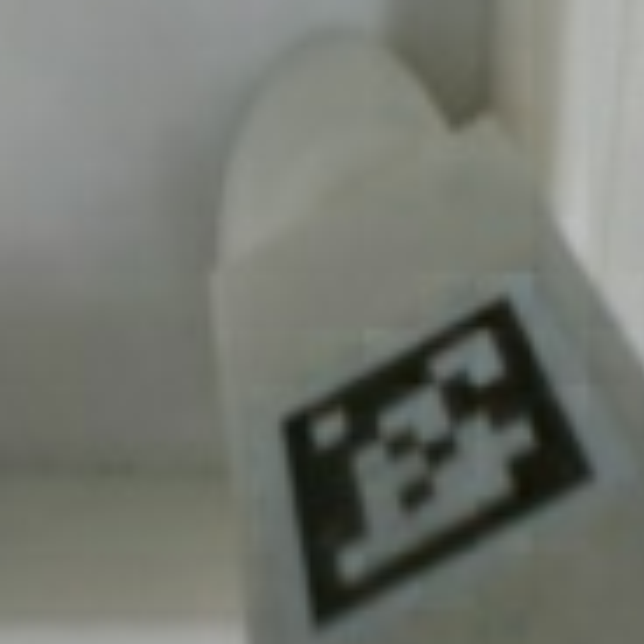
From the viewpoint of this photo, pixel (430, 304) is 98 mm away.
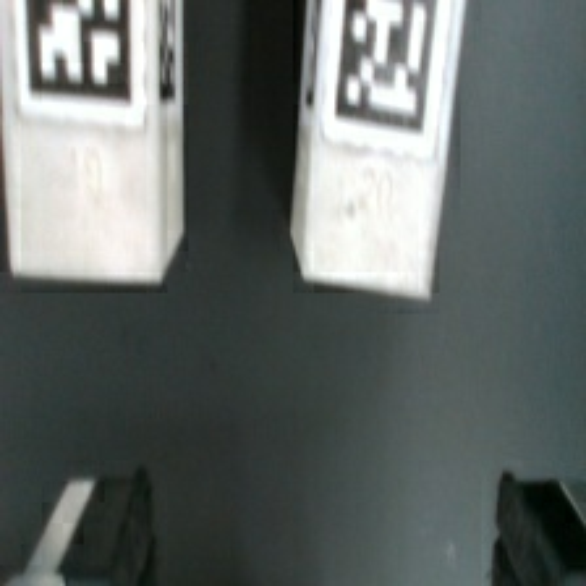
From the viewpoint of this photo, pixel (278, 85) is 115 mm away.
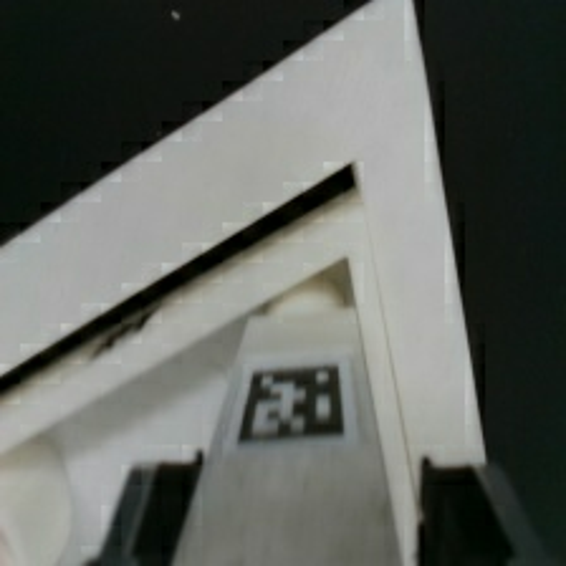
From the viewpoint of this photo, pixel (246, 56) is 134 mm away.
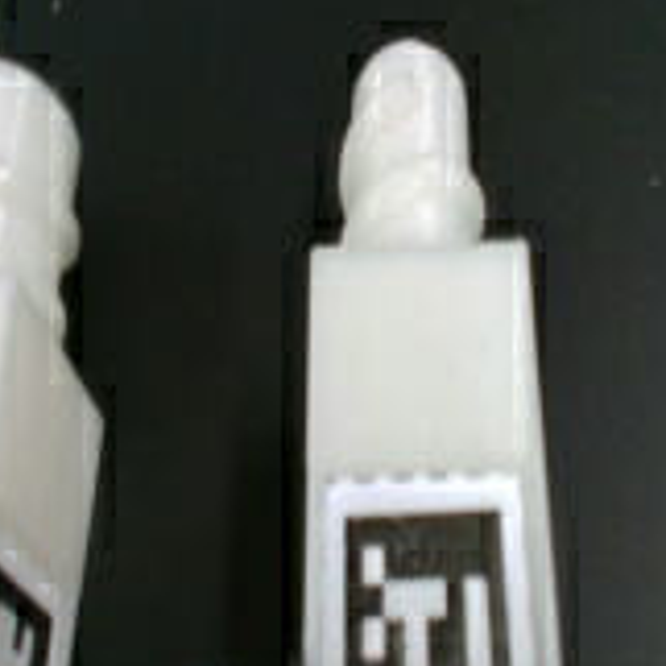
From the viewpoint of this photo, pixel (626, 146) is 127 mm away.
